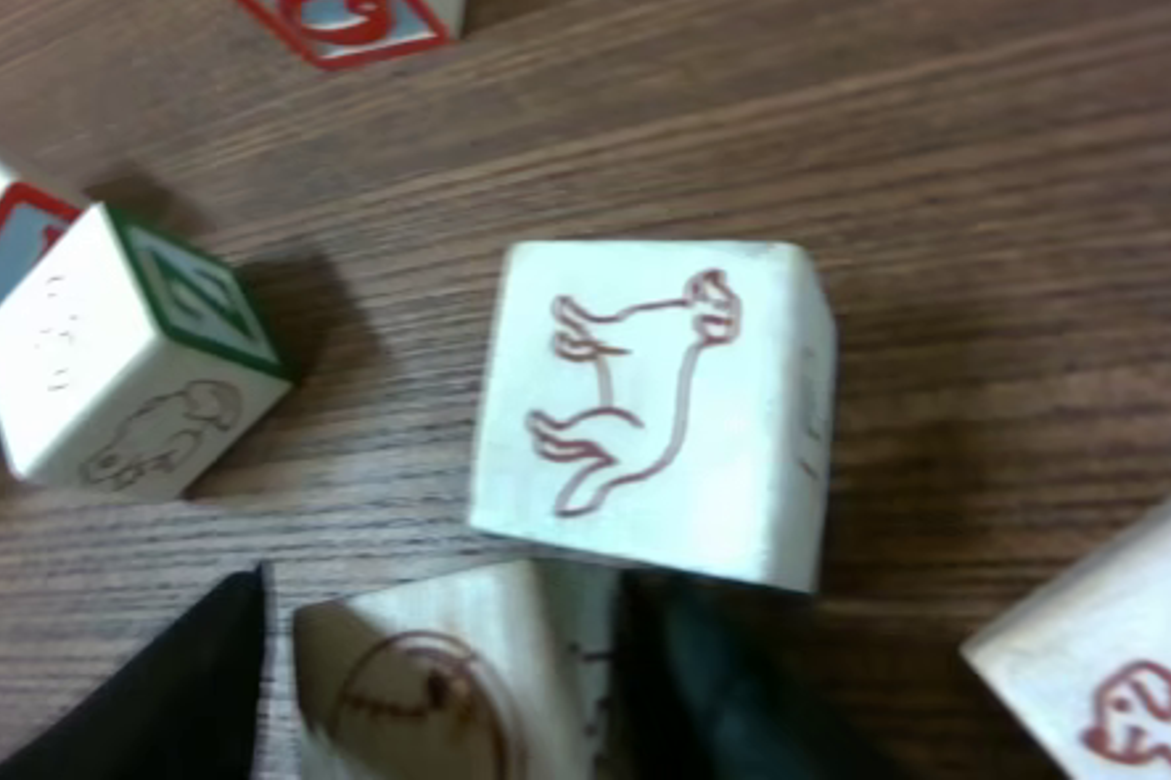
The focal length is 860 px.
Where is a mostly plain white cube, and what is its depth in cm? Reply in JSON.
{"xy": [656, 419], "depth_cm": 8.0}
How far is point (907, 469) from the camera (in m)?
0.095
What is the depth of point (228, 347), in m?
0.125
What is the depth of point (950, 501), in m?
0.092
